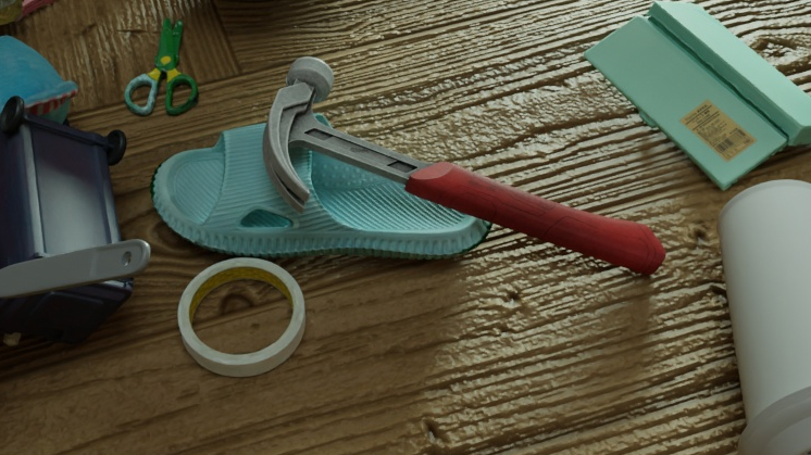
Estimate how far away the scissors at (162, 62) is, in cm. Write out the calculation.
Edges: (168, 19), (168, 114)
True size across the line of sight ~ 8.9 cm
Apparent size = 114 - 19 = 95 px
Focal length ~ 1000 px
Depth = focal length * true size / apparent size = 1000 * 8.9 / 95 = 93.7 cm
